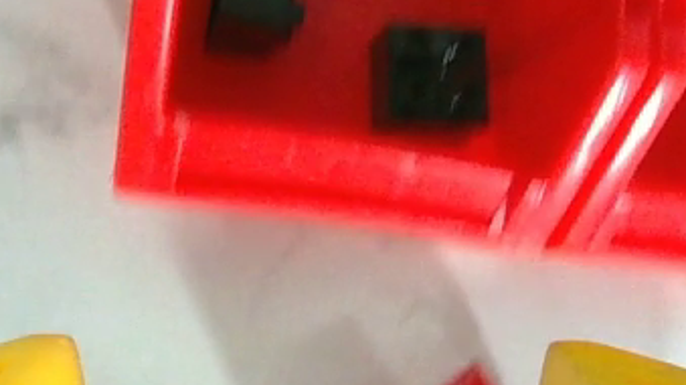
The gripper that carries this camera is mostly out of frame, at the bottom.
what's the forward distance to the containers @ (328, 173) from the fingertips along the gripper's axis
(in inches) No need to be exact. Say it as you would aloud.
four inches

